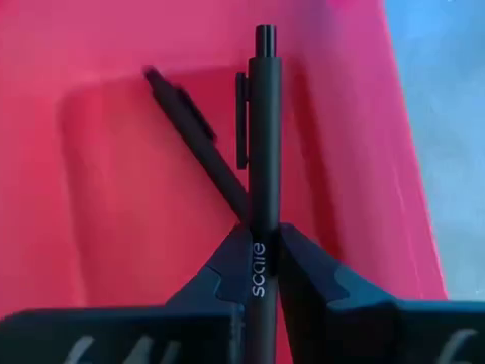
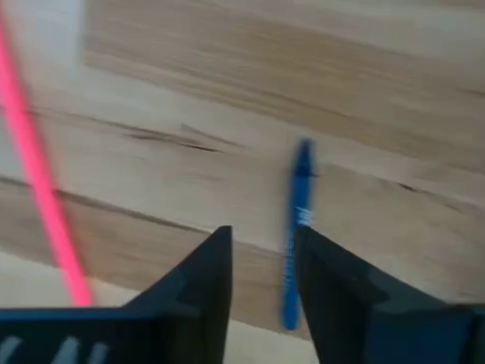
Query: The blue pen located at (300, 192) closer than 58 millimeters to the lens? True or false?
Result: false
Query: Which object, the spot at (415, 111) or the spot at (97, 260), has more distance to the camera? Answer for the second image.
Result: the spot at (97, 260)
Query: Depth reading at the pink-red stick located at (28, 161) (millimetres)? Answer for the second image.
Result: about 143 millimeters
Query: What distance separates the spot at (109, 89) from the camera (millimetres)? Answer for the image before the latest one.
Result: about 147 millimeters
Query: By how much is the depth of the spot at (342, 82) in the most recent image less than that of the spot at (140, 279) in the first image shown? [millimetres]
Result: 24 millimeters
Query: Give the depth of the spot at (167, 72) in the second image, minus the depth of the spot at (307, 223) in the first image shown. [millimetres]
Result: -30 millimeters
